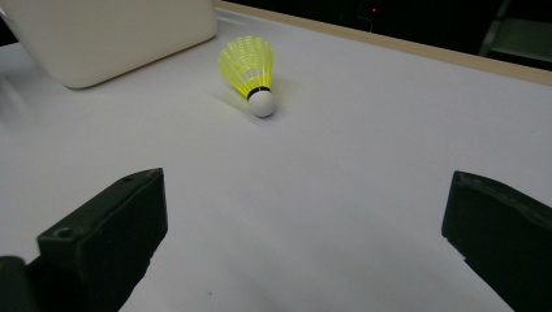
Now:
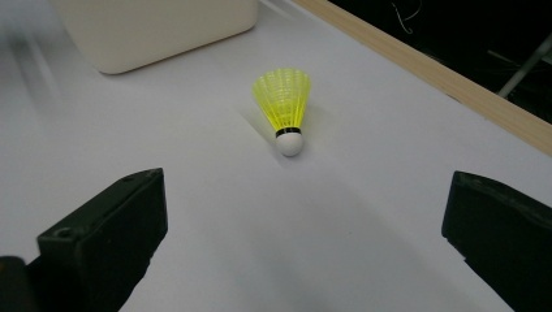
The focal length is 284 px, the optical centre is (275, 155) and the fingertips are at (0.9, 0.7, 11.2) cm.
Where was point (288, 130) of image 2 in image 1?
[257, 90]
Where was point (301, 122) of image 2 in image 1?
[270, 84]
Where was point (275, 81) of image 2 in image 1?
[237, 49]
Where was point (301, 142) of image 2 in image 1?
[272, 100]
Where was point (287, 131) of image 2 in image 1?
[256, 91]
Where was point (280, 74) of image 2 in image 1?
[241, 42]
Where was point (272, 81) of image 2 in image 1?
[234, 50]
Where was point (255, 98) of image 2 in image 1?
[222, 72]
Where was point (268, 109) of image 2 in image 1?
[235, 77]
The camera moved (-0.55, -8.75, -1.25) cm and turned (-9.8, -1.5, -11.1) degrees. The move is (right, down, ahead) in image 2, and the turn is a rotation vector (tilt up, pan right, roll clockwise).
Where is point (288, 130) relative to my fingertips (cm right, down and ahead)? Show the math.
Same point in image 1: (257, 90)
Lens distortion: small
Without the rotation = (257, 90) rotated by (9.8, 1.5, 11.1) degrees = (282, 35)
Parallax in y = 35 - 130 = -95 px
Pixels from centre = 35 - 155 = -120 px
Depth = (focal length * move down - pixels from centre * move ahead) / parallax = (284 * (-8.75) - (-120) * (-1.25)) / (-95) = (-2485 - 150) / (-95) = -2635 / (-95) = 27.7 cm
Right of the camera = (x - centre x) * depth / focal length = (288 - 275) * 27.7 / 284 = 1.3 cm
Down from the camera = (y - centre y) * depth / focal length = (130 - 155) * 27.7 / 284 = -2.4 cm
Offset = (right, down, depth) - fingertips = (1.3, -2.4, 27.7) - (0.9, 0.7, 11.2) = (0.4, -3.1, 16.5) cm
Between the fingers? no
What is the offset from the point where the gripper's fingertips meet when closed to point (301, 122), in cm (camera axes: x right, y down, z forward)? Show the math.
Same point in image 1: (270, 84)
Lens distortion: small
Without the rotation = (270, 84) rotated by (9.8, 1.5, 11.1) degrees = (297, 31)
Parallax in y = 31 - 122 = -91 px
Pixels from centre = 31 - 155 = -124 px
Depth = (focal length * move down - pixels from centre * move ahead) / parallax = (284 * (-8.75) - (-124) * (-1.25)) / (-91) = (-2485 - 155) / (-91) = -2640 / (-91) = 29.0 cm
Right of the camera = (x - centre x) * depth / focal length = (301 - 275) * 29.0 / 284 = 2.7 cm
Down from the camera = (y - centre y) * depth / focal length = (122 - 155) * 29.0 / 284 = -3.4 cm
Offset = (right, down, depth) - fingertips = (2.7, -3.4, 29.0) - (0.9, 0.7, 11.2) = (1.8, -4.1, 17.8) cm
Between the fingers? no
